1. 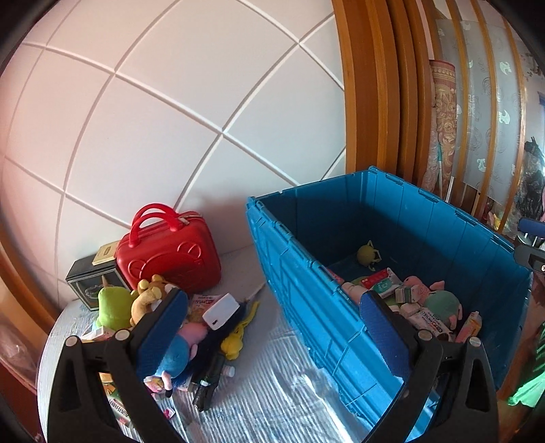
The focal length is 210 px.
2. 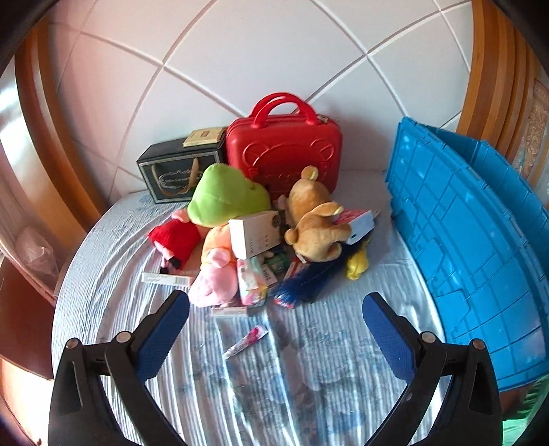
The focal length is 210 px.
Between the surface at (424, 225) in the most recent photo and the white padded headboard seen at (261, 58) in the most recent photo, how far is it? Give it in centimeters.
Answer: 58.0
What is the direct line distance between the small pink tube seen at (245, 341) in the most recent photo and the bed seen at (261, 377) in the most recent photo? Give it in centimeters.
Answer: 7.7
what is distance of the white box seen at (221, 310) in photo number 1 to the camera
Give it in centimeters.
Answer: 45.3
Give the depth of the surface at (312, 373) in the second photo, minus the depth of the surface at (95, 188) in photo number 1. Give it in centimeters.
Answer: -16.5
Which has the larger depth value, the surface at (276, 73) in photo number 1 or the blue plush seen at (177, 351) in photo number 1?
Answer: surface at (276, 73) in photo number 1
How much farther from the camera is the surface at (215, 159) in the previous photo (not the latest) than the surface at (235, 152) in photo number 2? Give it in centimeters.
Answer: 14.5
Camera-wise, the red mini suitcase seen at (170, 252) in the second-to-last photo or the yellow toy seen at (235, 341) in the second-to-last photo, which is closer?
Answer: yellow toy
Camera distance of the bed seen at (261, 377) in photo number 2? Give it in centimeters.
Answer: 32.0
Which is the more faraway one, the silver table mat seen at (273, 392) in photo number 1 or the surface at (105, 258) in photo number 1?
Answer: surface at (105, 258) in photo number 1
